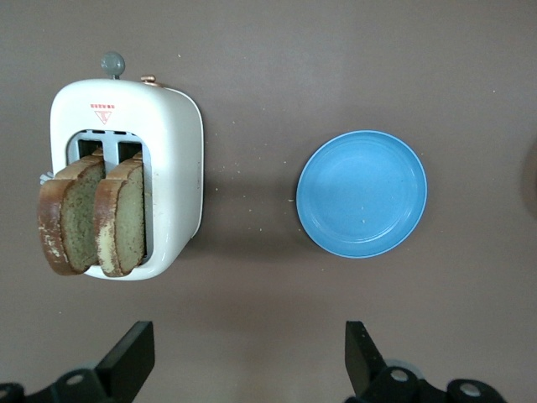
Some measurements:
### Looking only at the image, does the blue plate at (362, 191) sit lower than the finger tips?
No

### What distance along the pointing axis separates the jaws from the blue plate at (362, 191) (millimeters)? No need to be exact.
351 millimetres

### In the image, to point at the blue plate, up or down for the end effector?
Up

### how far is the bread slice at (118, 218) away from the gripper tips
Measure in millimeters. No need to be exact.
188 millimetres

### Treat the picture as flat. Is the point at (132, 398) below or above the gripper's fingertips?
Below

